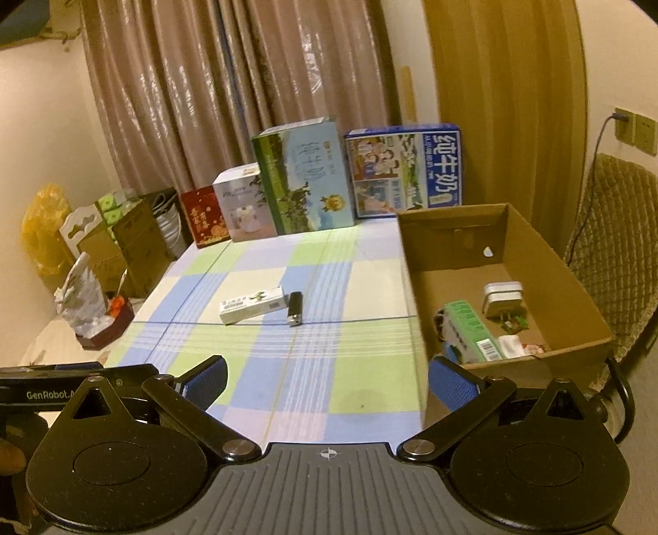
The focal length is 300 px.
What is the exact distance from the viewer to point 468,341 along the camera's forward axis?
314mm

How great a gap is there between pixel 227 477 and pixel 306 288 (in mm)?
556

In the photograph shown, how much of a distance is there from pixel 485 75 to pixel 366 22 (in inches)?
35.89

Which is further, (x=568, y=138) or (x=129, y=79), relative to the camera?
(x=129, y=79)

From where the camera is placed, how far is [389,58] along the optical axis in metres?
1.200

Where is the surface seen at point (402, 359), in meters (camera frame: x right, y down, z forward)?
(0.108, 0.106, 0.424)

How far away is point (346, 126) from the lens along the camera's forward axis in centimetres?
145.4

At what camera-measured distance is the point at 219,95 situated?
4.470ft

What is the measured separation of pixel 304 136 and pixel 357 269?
322mm

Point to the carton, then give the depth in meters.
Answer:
(576, 296), 0.286 meters

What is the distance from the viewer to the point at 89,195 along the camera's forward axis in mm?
1548

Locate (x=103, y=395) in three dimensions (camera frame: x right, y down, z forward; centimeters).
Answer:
(-6.1, 3.0, 6.4)

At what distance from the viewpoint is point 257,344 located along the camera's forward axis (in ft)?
1.649

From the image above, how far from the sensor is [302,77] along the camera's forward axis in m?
1.301

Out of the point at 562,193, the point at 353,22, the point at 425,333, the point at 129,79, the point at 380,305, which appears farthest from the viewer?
the point at 129,79

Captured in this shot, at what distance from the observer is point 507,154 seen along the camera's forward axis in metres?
0.702

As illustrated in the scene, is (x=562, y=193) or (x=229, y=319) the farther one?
(x=562, y=193)

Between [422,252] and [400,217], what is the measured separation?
8.4 cm
